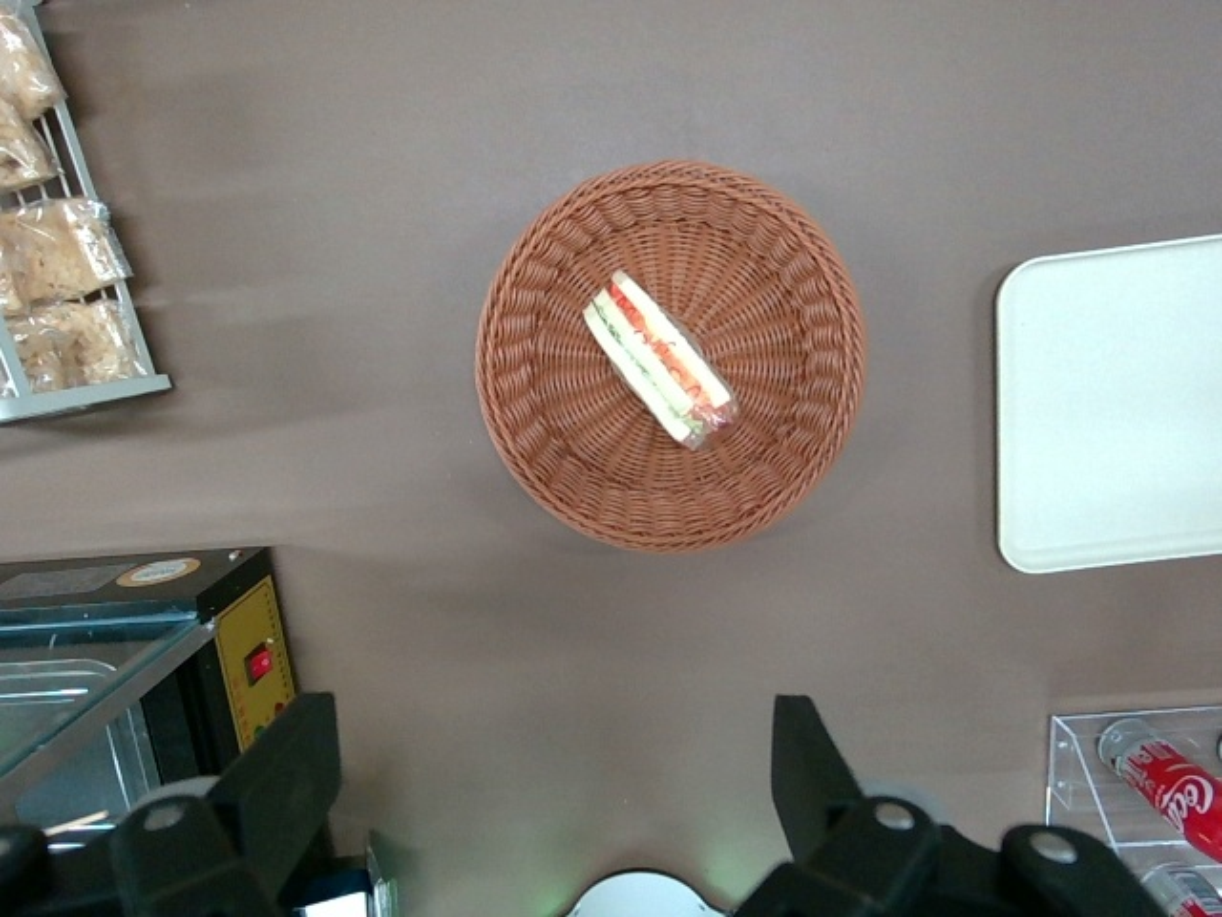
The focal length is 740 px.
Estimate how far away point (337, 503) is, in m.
0.646
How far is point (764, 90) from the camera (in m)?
0.561
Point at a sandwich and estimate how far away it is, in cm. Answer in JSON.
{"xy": [659, 360], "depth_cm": 51.4}
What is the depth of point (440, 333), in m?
0.610
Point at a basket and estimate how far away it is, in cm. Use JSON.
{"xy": [554, 440], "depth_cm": 61.4}
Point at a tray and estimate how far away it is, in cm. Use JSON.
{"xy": [1108, 423], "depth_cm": 61.1}
